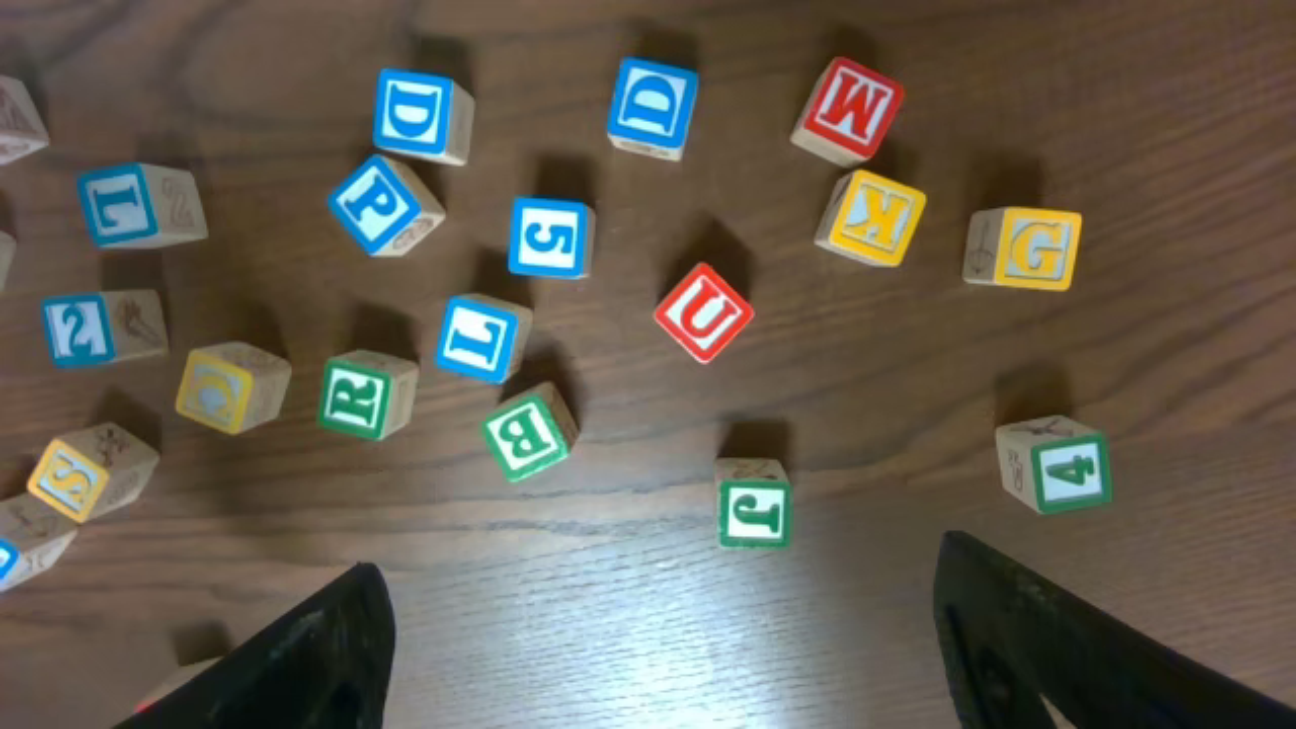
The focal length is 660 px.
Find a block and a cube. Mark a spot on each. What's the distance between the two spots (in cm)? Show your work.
Block: pixel (1056, 468), depth ≈ 26.6 cm
Cube: pixel (655, 98), depth ≈ 25.3 cm
Offset across the image ≈ 21.9 cm
Depth offset = 26.6 − 25.3 = 1.3 cm
Total distance = √(offset across the image² + depth offset²) = √(21.9² + 1.3²) = 21.9 cm
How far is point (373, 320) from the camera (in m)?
0.30
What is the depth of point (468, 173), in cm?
29.2
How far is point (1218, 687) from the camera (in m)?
0.06
